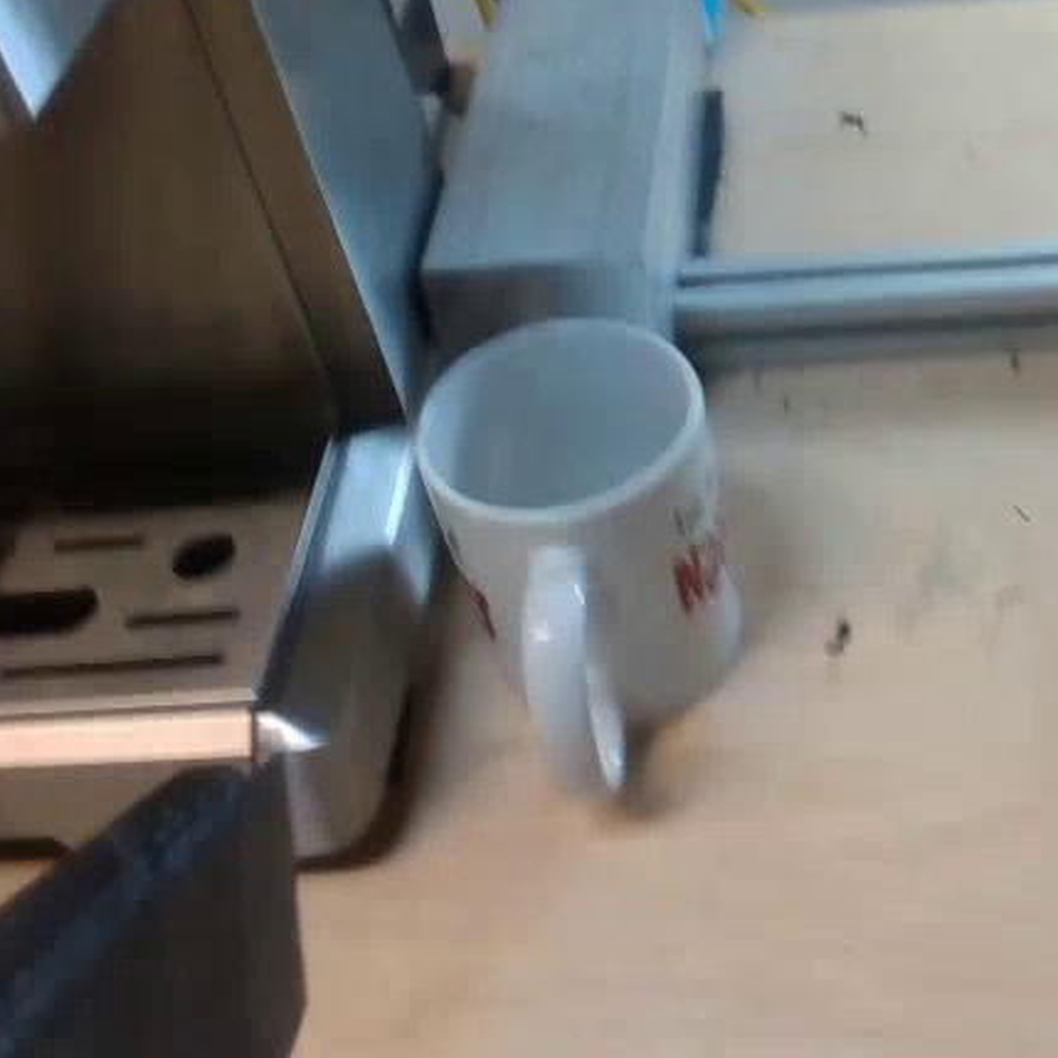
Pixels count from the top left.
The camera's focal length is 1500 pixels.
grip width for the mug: 7.3 cm
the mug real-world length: 12.5 cm
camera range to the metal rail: 54.1 cm
